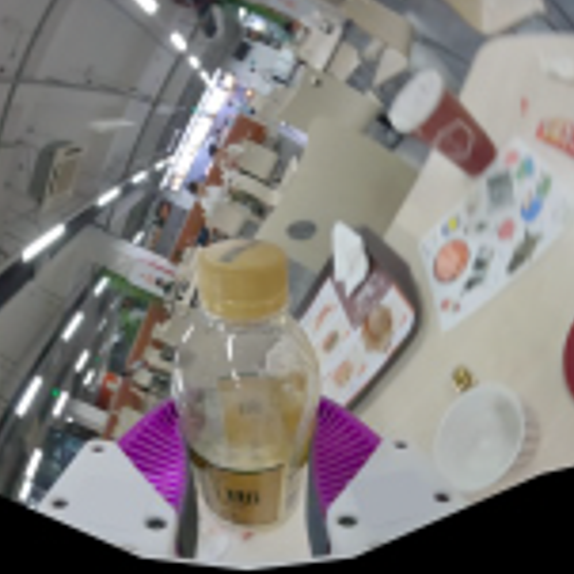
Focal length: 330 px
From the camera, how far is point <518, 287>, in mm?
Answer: approx. 261 mm
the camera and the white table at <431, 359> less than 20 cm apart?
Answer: no
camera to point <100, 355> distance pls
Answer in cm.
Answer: approx. 679.1 cm
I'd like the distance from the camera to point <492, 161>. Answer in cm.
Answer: approx. 33.3 cm
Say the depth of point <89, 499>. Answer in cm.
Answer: approx. 6.1 cm
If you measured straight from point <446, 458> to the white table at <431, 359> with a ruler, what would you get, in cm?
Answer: approx. 14.2 cm
